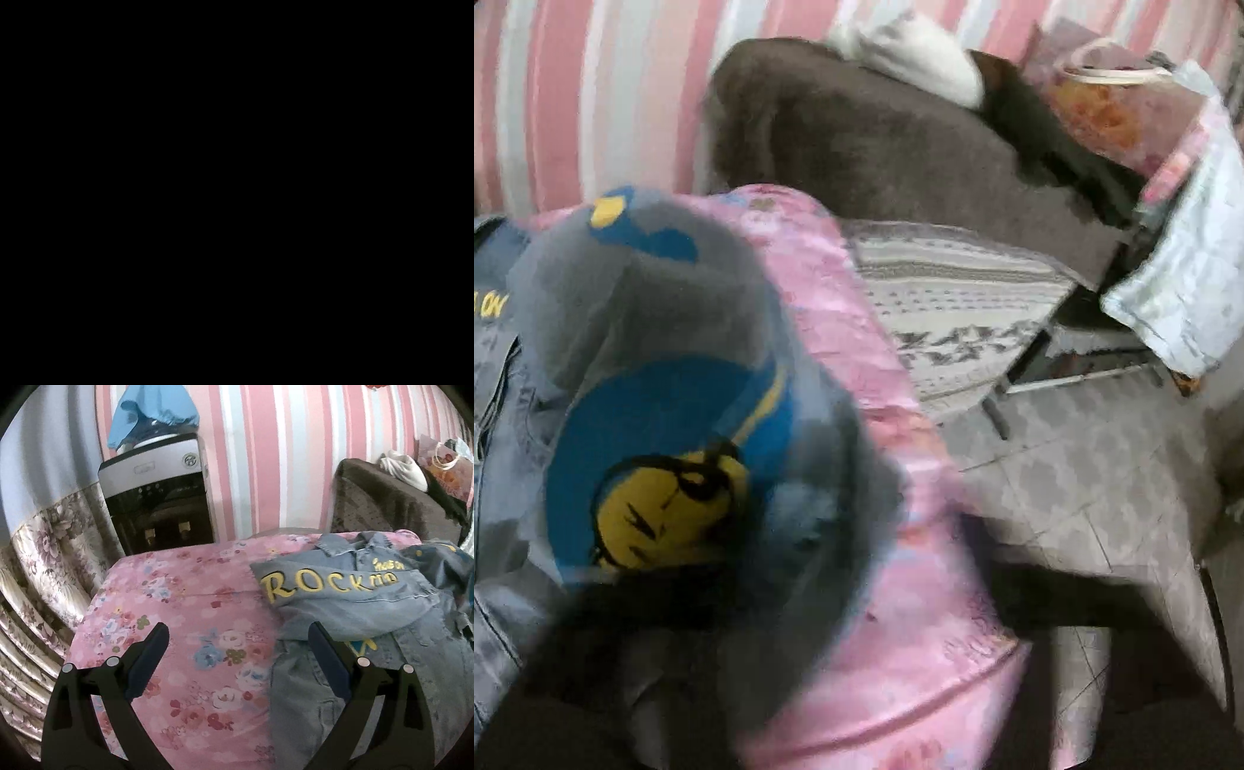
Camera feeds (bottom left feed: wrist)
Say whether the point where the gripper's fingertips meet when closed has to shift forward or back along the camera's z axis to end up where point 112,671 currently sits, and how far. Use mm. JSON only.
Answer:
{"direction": "back", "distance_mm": 73}

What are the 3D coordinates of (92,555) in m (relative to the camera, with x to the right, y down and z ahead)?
(-0.524, -0.071, 0.510)

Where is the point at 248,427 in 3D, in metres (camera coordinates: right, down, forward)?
(0.053, -0.652, 0.613)

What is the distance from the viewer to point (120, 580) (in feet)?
1.226

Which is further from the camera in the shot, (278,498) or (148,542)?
(278,498)

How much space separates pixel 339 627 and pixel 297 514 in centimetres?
82.9

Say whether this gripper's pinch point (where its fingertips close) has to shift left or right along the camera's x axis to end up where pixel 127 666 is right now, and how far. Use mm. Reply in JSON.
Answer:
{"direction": "left", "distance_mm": 49}

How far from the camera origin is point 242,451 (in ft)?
2.261

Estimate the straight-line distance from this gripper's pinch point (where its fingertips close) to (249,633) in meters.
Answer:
0.131

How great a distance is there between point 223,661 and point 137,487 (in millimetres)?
538

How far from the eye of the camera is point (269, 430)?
621 mm

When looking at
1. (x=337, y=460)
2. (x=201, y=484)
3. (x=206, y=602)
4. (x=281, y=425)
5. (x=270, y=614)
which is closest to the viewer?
(x=270, y=614)

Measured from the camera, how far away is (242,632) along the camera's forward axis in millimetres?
253

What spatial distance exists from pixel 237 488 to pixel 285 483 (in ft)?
0.773

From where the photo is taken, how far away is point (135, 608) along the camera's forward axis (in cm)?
30.1

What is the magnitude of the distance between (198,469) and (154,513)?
0.685 ft

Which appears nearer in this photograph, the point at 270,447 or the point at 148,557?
the point at 148,557

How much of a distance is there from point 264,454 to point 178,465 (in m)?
0.460

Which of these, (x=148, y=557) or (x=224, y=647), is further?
(x=148, y=557)

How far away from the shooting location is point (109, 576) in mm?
393

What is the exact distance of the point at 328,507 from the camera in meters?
0.879

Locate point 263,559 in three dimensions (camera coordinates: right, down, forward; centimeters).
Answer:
(5.6, -3.2, 38.5)

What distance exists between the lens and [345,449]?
25.67 inches

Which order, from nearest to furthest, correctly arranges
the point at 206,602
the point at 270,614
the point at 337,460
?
1. the point at 270,614
2. the point at 206,602
3. the point at 337,460

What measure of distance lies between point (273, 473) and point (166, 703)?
2.991 ft

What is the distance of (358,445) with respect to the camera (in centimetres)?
62.7

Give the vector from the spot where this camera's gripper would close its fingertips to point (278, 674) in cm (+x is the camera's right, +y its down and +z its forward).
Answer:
(4.5, 7.4, 4.3)
